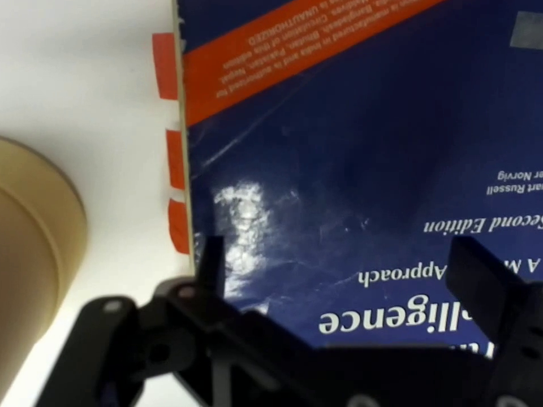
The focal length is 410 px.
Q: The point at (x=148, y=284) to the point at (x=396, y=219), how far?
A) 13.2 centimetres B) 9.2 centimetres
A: A)
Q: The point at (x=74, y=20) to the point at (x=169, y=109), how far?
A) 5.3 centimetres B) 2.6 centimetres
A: A)
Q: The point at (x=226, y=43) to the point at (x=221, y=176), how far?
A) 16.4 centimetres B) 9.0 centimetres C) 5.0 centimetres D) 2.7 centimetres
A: C)
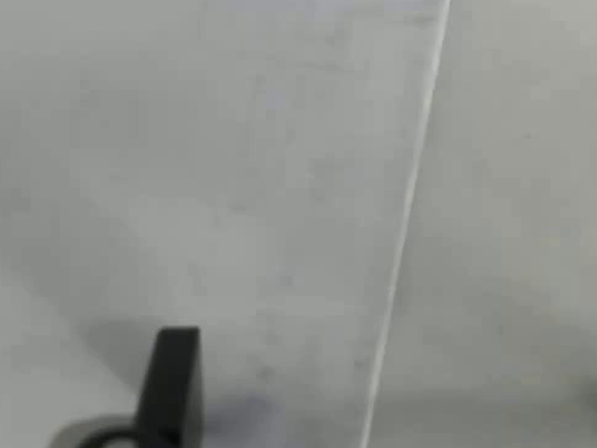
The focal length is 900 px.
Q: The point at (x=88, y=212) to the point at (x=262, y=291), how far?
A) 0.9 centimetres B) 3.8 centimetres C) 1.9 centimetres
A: B)
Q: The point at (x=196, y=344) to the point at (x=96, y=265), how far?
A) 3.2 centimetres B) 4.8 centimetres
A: A)
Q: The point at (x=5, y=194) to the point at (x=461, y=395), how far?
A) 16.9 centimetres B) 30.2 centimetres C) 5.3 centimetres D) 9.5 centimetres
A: D)
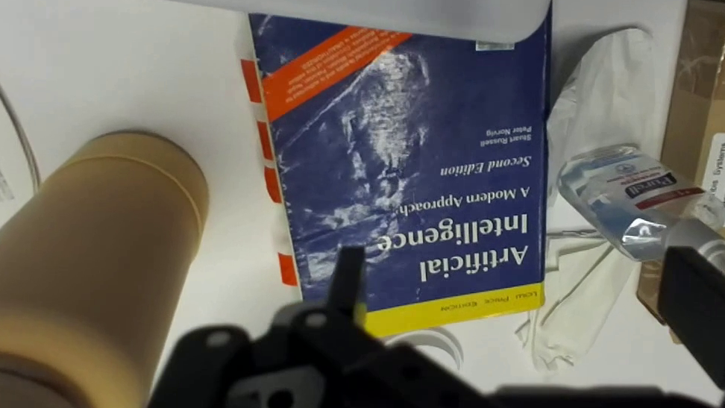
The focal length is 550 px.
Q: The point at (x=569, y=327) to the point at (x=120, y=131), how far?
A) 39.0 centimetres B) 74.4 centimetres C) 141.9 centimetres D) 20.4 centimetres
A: A)
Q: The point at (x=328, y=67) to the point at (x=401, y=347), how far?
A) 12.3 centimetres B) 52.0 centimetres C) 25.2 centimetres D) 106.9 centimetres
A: C)
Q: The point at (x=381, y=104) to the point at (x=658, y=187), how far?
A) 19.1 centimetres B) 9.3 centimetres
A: A)
